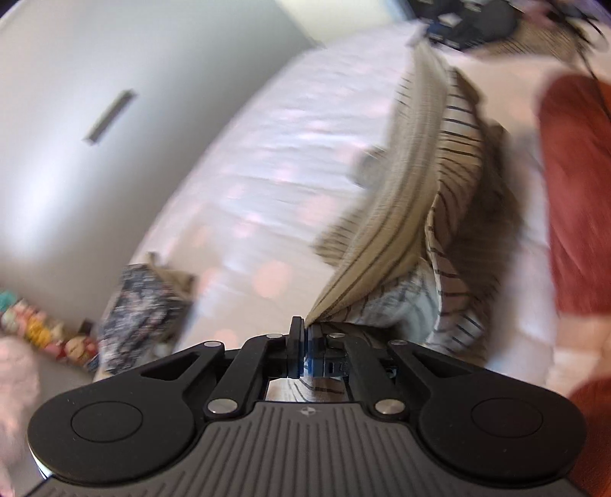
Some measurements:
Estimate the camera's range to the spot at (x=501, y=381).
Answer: 61 mm or so.
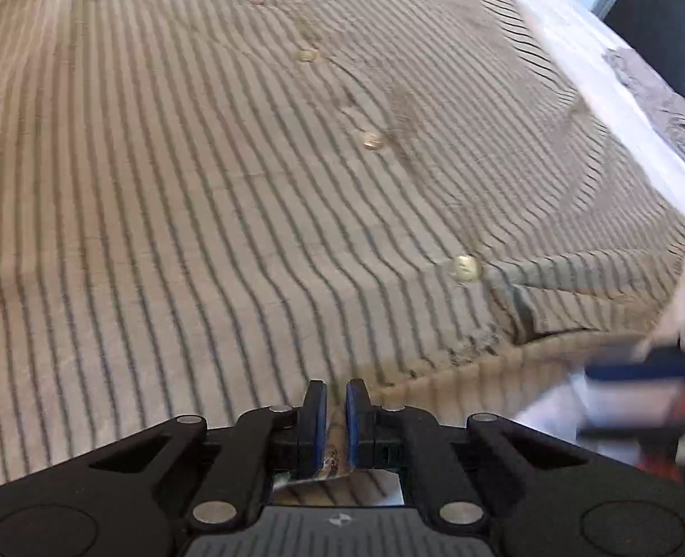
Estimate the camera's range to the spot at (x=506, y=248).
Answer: 231 mm or so.
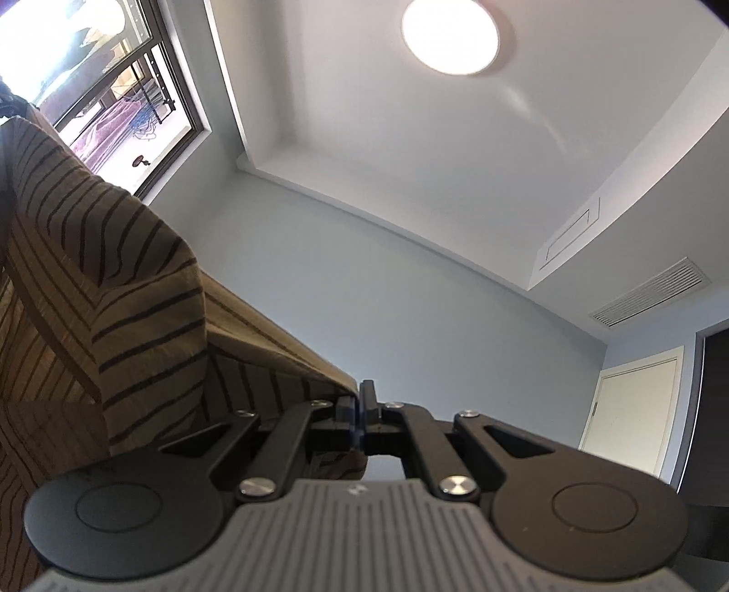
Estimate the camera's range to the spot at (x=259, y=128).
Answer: 2075 mm or so.
